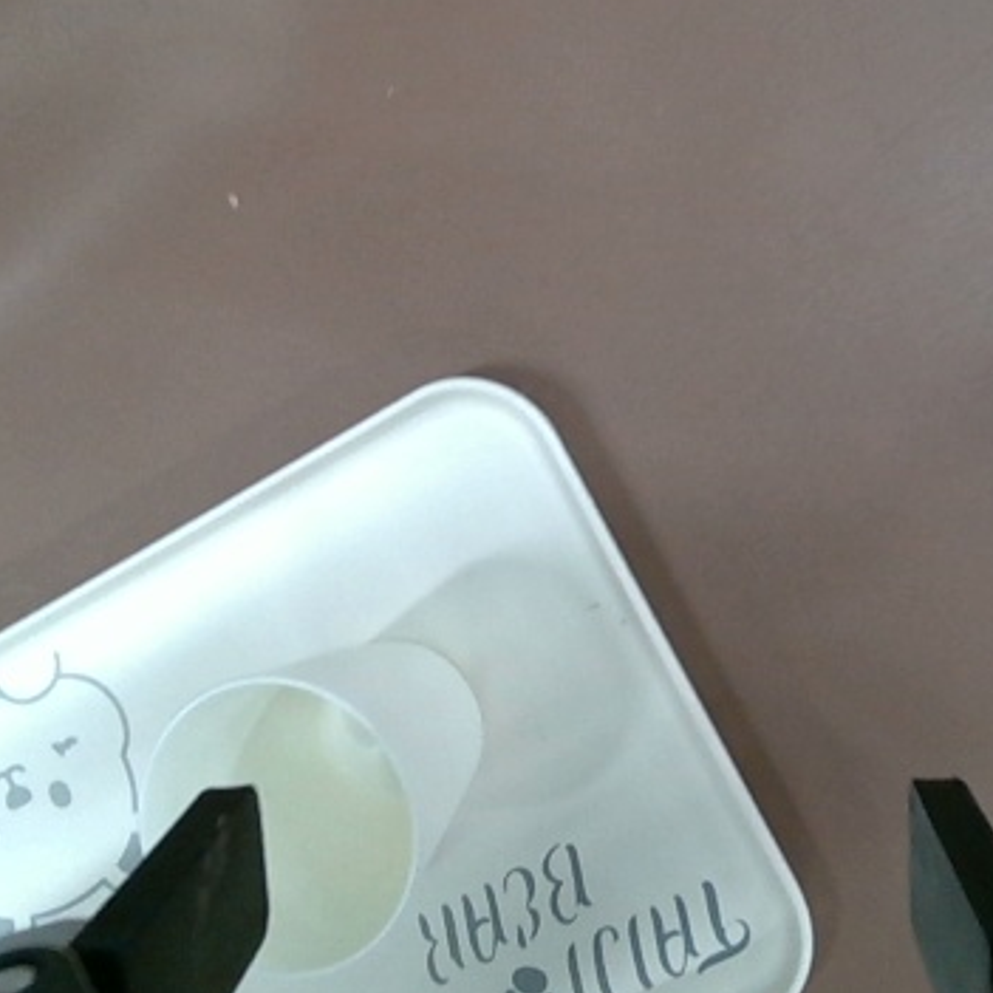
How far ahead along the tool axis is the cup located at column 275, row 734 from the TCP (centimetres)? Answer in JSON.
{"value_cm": 16.8}
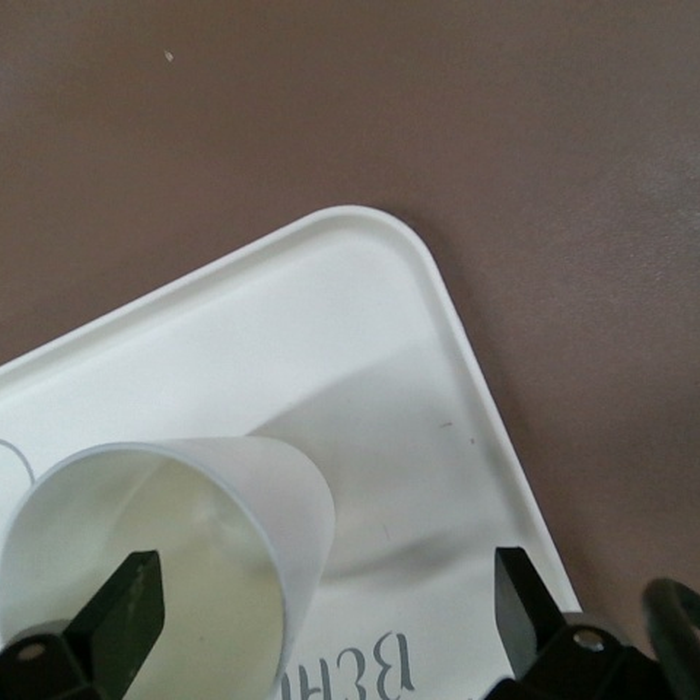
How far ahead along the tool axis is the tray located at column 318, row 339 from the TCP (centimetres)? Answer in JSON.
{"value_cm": 5.0}
